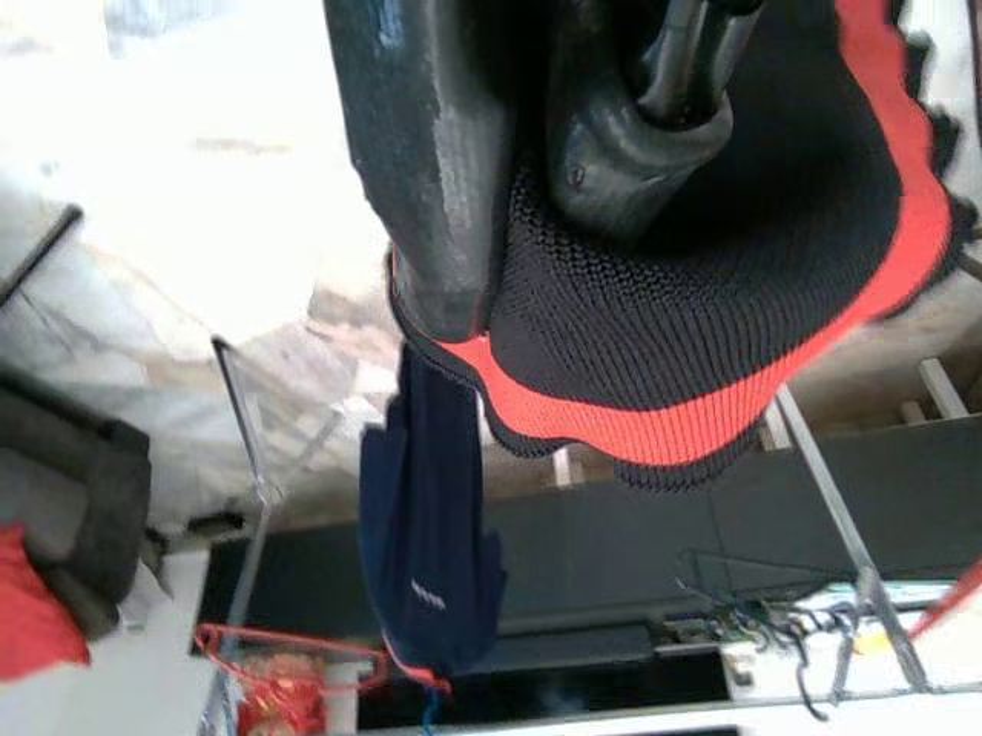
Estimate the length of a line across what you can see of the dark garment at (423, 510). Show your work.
Actual size ~ 56.5 cm
Endpoints: (400, 369), (451, 673)
Size in the image = sqrt((451 - 400)**2 + (673 - 369)**2) = 308 px
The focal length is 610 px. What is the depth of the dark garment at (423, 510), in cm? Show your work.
Distance = focal length * actual size / size in the image = 610 * 56.5 / 308 = 111.9 cm
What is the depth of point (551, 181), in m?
0.061
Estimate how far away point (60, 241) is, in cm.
116.3
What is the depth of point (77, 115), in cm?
96.0
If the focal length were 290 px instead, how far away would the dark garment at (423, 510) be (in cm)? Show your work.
Distance = focal length * actual size / size in the image = 290 * 56.5 / 308 = 53.2 cm
